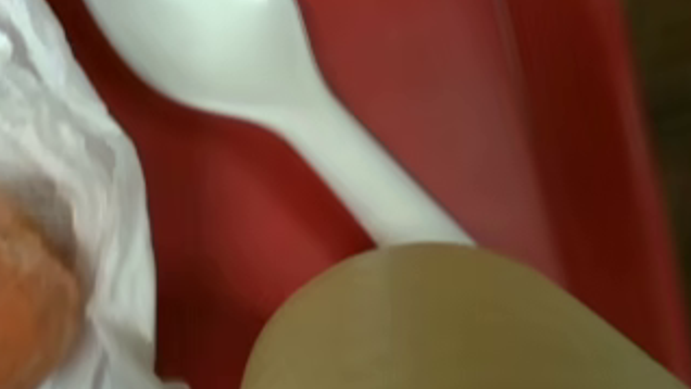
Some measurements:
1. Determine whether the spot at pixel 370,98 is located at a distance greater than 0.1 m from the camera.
Yes.
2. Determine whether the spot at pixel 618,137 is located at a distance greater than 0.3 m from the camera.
No.
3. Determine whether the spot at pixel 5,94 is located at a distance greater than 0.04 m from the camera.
Yes.
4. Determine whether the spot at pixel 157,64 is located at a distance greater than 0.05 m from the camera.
Yes.
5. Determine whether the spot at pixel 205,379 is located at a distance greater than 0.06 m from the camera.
Yes.
